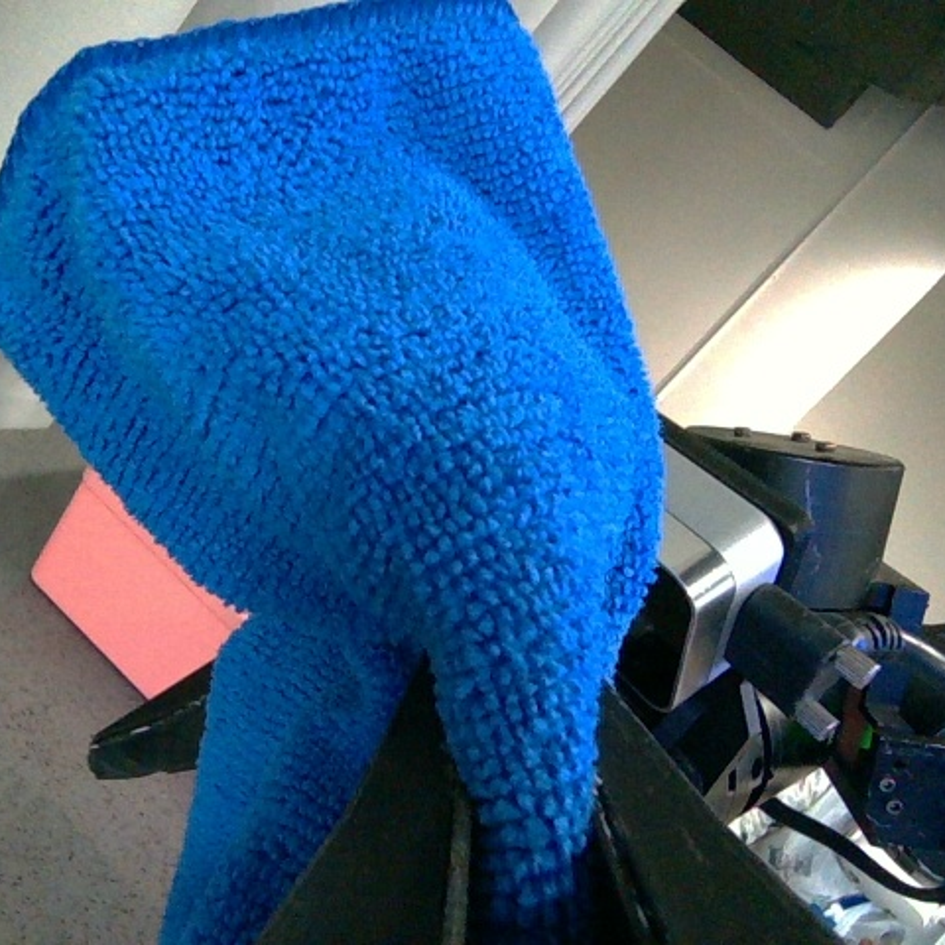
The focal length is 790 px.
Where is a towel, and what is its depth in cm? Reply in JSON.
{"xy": [294, 270], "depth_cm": 9.2}
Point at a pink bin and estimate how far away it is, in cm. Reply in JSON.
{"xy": [101, 569], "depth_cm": 54.7}
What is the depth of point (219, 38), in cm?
10.0
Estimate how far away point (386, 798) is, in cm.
6.5
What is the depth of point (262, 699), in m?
0.109
